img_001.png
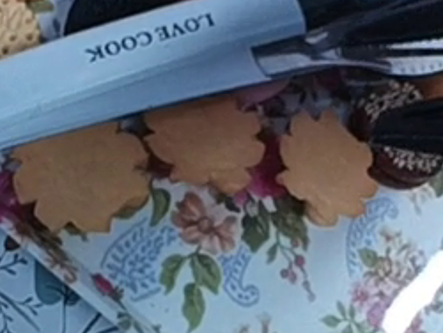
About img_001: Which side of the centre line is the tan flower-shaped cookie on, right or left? right
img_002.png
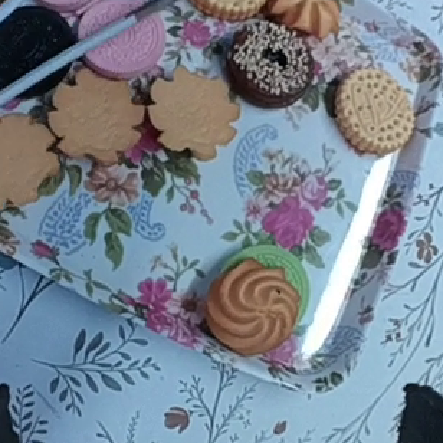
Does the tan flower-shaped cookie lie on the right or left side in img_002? left
